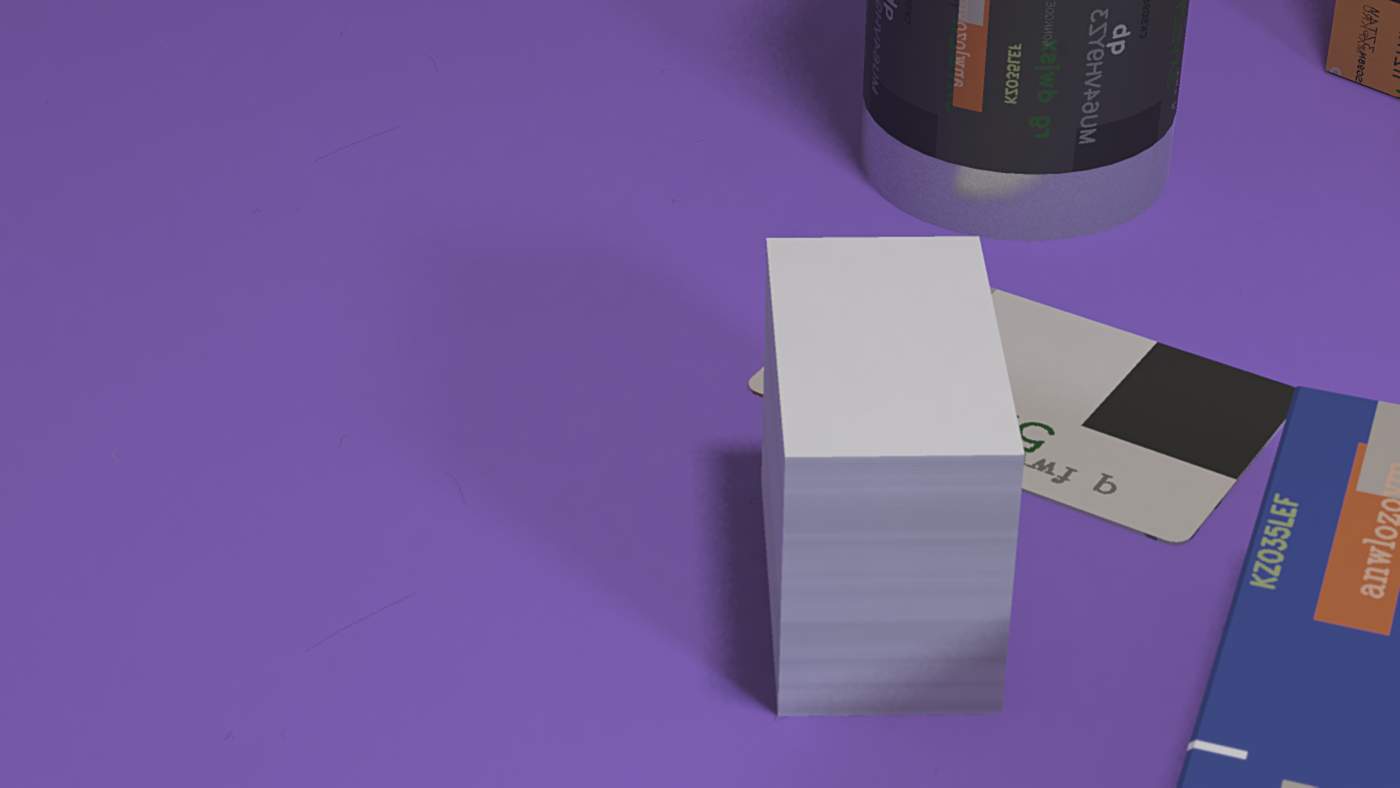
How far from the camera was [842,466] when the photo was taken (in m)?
0.39

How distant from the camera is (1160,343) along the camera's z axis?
497mm

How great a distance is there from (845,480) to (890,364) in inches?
0.99

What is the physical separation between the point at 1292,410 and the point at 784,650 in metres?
0.09

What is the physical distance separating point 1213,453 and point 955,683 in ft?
0.28

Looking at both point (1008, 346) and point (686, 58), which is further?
point (686, 58)

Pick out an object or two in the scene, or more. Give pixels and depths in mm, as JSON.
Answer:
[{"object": "block", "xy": [887, 477], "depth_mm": 388}]

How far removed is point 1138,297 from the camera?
1.679ft

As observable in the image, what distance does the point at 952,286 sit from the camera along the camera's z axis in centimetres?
42.3

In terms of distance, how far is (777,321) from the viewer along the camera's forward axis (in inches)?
16.32

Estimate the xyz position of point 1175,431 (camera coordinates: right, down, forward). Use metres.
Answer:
(0.083, 0.007, 0.474)

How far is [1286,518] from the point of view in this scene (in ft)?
1.28

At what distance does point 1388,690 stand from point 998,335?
0.278 feet

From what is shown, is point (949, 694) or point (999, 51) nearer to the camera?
point (949, 694)

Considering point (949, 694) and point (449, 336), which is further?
point (449, 336)

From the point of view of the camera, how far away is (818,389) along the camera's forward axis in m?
0.40

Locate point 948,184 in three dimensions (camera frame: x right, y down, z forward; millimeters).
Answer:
(48, -41, 526)

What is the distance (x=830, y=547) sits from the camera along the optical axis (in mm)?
395
